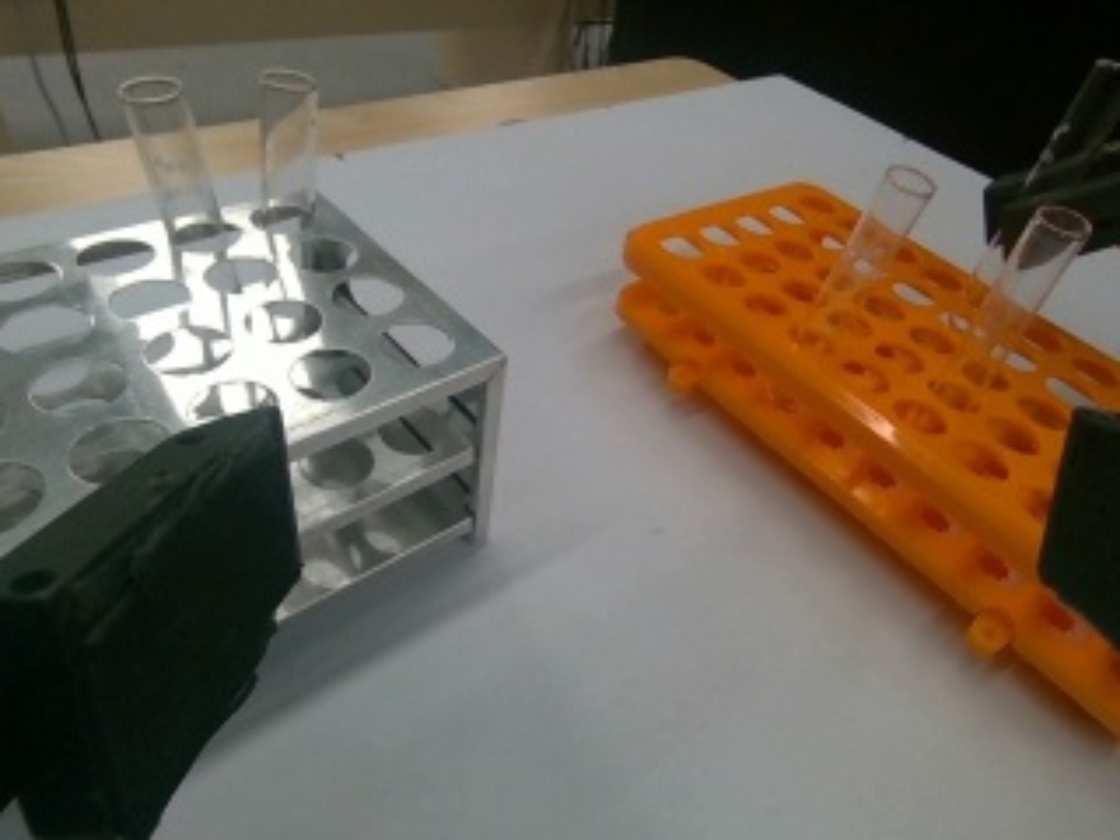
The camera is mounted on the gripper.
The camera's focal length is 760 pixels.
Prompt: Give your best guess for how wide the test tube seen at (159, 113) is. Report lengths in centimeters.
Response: 1.4 centimeters

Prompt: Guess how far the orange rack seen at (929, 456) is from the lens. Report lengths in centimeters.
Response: 23.0 centimeters

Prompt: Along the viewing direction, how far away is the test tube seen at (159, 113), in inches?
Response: 7.2 inches

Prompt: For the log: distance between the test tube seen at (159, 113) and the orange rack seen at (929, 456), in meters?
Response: 0.229 meters

